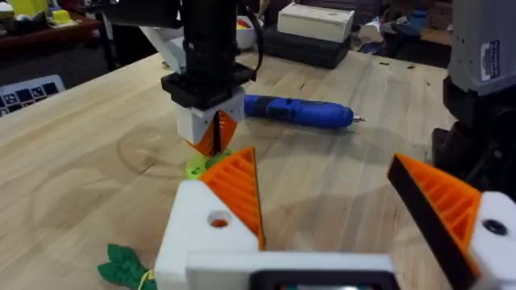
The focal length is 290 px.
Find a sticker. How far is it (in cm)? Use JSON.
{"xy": [489, 48], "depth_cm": 32.3}
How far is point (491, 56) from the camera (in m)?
0.33
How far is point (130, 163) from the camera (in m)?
0.44
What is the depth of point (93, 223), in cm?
34.7
